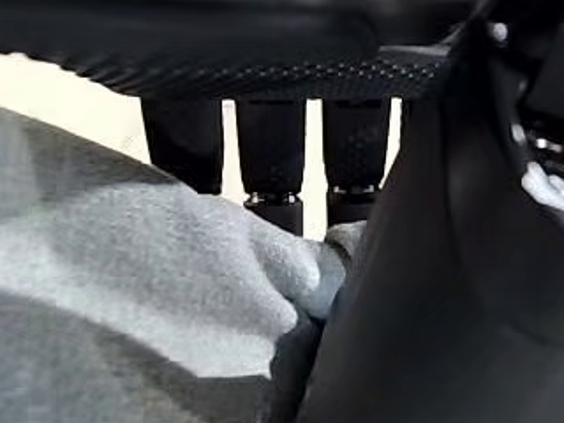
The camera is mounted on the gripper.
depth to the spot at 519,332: 66 mm
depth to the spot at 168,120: 97 mm
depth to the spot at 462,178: 65 mm
